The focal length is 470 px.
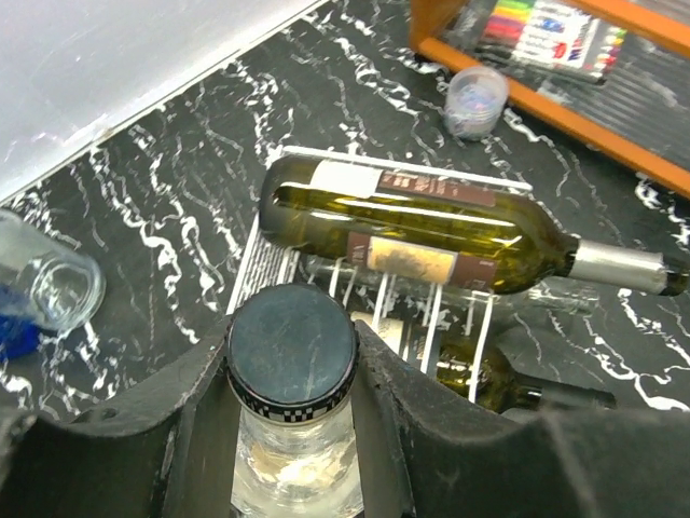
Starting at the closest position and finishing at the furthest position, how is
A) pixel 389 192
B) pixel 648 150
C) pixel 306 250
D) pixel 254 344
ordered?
1. pixel 254 344
2. pixel 389 192
3. pixel 306 250
4. pixel 648 150

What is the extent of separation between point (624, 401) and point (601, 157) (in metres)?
0.25

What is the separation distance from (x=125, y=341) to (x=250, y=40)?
1.371 ft

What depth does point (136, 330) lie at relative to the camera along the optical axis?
498mm

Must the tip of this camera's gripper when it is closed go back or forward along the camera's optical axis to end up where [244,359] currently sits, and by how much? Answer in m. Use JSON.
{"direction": "back", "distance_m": 0.041}

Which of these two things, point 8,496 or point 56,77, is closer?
point 8,496

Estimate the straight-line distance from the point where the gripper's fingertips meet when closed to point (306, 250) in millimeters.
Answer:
206

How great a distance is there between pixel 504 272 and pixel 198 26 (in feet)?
1.60

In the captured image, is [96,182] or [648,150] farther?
[96,182]

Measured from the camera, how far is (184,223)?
536mm

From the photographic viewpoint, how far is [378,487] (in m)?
0.09

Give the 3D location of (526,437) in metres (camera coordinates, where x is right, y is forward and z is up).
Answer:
(0.014, 0.038, -0.014)

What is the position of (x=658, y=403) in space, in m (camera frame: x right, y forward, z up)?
(0.279, 0.437, -0.129)

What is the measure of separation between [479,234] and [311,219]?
0.378ft

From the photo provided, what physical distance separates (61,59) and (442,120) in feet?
1.45

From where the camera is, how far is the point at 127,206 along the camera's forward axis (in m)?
0.55

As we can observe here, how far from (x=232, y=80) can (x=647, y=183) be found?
1.613 feet

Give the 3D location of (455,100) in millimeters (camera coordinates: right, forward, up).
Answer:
(115, 504, 166)

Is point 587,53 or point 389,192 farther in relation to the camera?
point 587,53

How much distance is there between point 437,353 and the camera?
38.6 cm

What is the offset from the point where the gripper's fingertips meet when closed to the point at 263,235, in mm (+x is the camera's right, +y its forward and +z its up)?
(-47, 207, 37)

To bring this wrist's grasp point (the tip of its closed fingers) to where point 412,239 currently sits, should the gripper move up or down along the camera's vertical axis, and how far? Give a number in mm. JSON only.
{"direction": "up", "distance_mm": 33}

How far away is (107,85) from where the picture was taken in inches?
22.04

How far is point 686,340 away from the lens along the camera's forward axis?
1.483ft

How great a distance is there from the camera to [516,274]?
32.5 centimetres

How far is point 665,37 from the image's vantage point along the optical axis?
14.74 inches

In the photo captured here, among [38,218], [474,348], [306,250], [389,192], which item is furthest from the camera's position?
[38,218]
